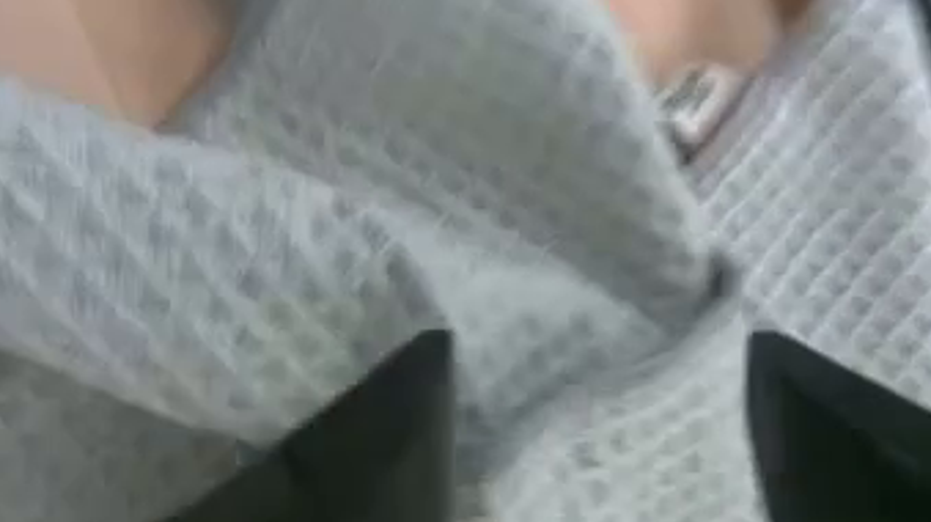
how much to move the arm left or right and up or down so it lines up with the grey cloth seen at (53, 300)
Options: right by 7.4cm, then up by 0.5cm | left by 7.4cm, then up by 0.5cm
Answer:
left by 7.4cm, then up by 0.5cm
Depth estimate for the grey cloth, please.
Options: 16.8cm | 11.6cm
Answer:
11.6cm
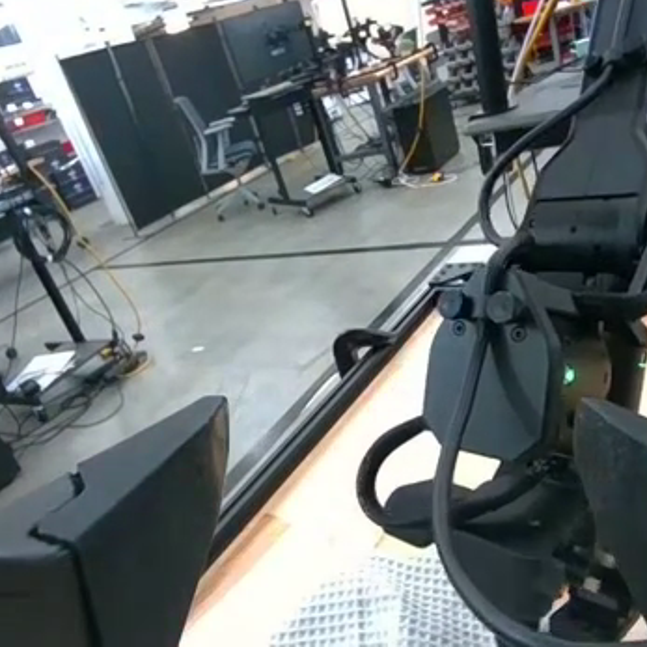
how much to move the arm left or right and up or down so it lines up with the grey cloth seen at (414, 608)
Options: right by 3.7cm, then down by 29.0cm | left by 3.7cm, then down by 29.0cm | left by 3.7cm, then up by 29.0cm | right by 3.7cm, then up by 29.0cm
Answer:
right by 3.7cm, then down by 29.0cm
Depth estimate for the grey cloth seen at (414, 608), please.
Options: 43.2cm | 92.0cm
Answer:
43.2cm
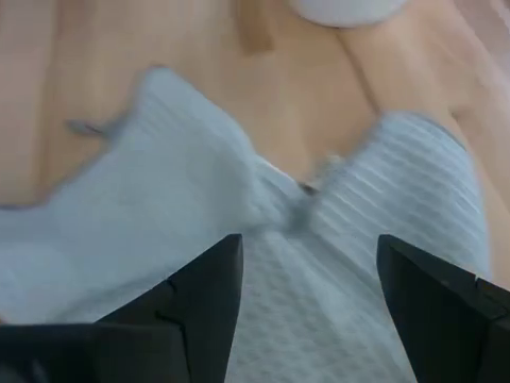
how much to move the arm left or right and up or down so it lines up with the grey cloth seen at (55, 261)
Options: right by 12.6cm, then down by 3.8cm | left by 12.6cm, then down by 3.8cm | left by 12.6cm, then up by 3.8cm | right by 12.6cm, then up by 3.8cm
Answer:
left by 12.6cm, then down by 3.8cm
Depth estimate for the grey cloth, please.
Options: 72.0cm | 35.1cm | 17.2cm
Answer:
17.2cm
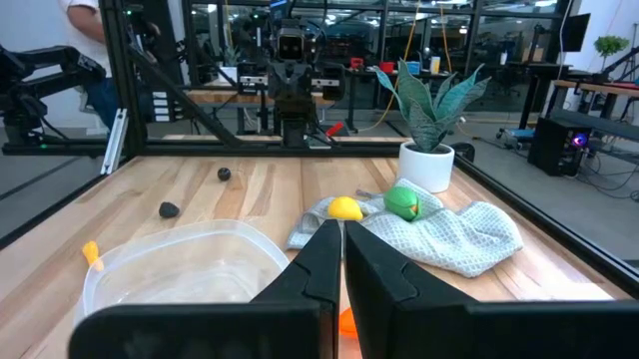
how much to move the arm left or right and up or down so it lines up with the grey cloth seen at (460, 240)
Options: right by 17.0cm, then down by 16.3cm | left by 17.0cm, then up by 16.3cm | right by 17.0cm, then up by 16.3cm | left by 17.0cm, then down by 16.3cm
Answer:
right by 17.0cm, then down by 16.3cm
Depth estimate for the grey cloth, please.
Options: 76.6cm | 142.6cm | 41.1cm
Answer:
41.1cm
